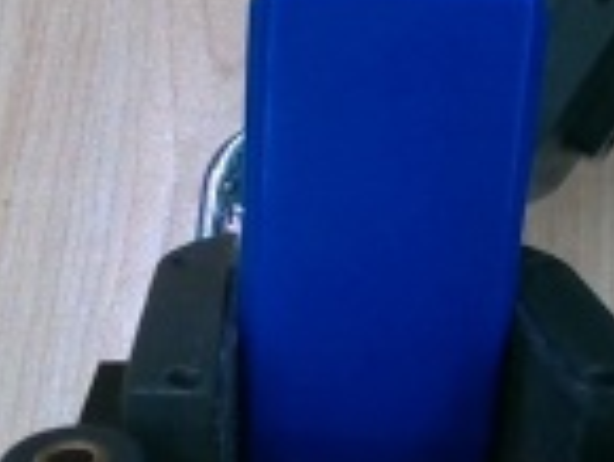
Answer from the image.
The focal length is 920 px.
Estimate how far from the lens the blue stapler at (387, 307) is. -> About 2.9 in.
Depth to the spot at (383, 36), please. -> About 2.9 in.
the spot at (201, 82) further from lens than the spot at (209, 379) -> Yes.
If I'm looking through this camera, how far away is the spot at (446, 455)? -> About 2.9 in.
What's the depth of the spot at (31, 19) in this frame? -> About 7.6 in.
